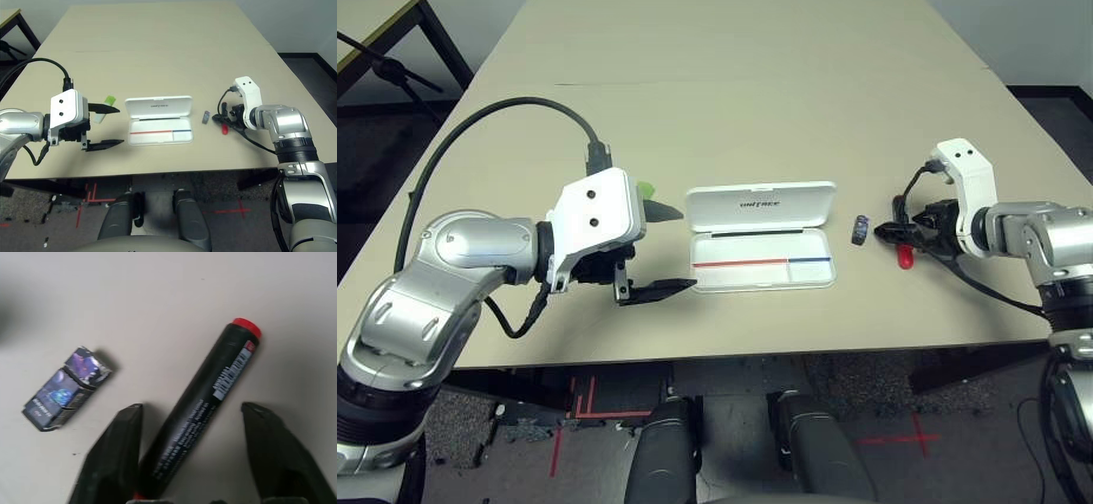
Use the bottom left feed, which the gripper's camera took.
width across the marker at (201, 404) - 1.7 cm
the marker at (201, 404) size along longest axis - 9.4 cm
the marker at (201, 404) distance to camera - 10.9 cm
